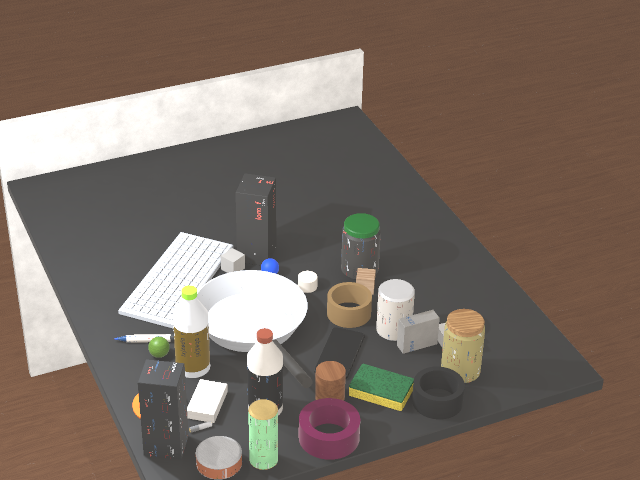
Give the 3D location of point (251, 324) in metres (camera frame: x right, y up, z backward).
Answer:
(-0.143, -0.176, -2.849)

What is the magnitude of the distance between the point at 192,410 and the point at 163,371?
0.18m

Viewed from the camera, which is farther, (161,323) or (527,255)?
(527,255)

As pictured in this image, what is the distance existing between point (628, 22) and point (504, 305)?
273.6cm

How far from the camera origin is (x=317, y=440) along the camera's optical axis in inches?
99.27

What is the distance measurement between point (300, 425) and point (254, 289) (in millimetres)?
466

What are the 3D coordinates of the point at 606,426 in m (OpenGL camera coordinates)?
(0.738, -0.480, -3.519)

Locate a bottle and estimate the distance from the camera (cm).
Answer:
(191, 334), 265.2 cm

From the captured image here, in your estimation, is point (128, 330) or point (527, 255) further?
point (527, 255)

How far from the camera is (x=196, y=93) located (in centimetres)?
335.2

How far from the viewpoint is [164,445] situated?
8.269 ft

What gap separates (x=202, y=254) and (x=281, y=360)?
1.740 feet

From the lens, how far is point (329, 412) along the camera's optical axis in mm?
2604

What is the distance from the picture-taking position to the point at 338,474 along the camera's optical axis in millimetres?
3367

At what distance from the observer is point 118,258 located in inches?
119.33

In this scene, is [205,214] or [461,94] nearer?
[205,214]

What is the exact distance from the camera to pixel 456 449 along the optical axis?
3.44 meters

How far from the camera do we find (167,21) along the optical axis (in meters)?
5.28
